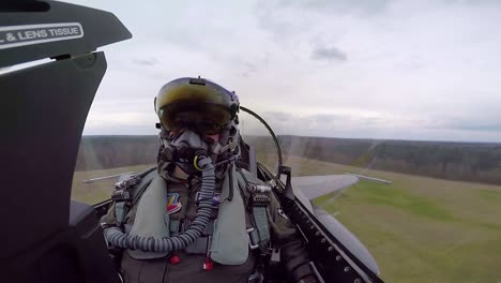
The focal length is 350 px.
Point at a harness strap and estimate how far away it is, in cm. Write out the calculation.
Pixel: (256, 209)
Endpoints: (248, 172), (264, 252)
Span in the image = √((264 − 248)² + (252 − 172)²) = 82 px
Actual span ≈ 27.3 cm
Distance from the camera = focal length × actual span ÷ span in the image = 350 × 27.3 ÷ 82 = 116.5 cm
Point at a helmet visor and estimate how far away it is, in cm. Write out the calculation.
Pixel: (194, 117)
Endpoints: (158, 116), (229, 119)
Span in the image = √((229 − 158)² + (119 − 116)²) = 71 px
Actual span ≈ 24.1 cm
Distance from the camera = focal length × actual span ÷ span in the image = 350 × 24.1 ÷ 71 = 118.8 cm
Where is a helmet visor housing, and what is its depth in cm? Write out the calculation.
Pixel: (195, 106)
Endpoints: (156, 103), (237, 108)
Span in the image = √((237 − 156)² + (108 − 103)²) = 81 px
Actual span ≈ 27.1 cm
Distance from the camera = focal length × actual span ÷ span in the image = 350 × 27.1 ÷ 81 = 117.1 cm
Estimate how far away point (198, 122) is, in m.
1.179
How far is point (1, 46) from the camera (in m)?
0.433
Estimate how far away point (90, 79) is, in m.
0.525
